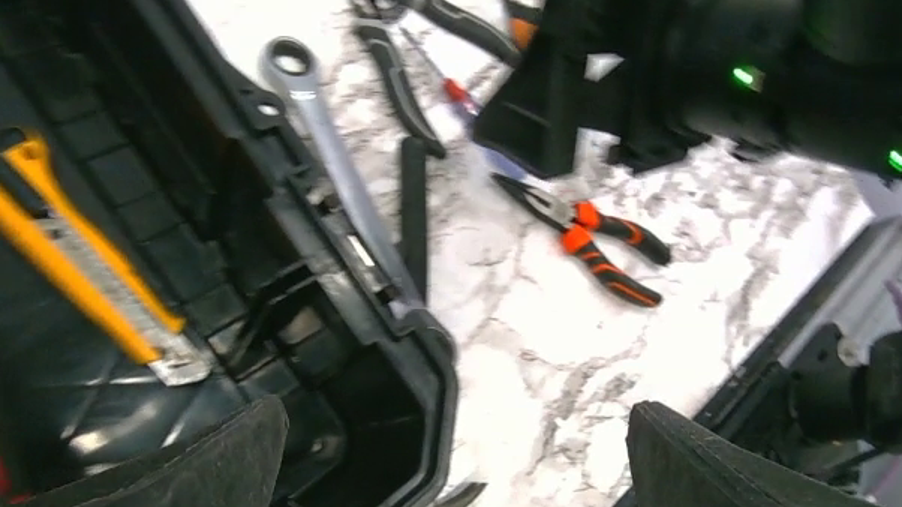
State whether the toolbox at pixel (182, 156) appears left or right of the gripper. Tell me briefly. To center on the toolbox at pixel (182, 156), the arm must translate left.
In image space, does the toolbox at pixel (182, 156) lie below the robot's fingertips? No.
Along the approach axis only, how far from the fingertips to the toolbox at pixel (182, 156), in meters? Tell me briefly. The approach depth from the fingertips to the toolbox at pixel (182, 156) is about 0.163m.
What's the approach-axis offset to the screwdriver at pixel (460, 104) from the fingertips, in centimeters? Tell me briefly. The approach-axis offset between the TCP and the screwdriver at pixel (460, 104) is 31.1cm.
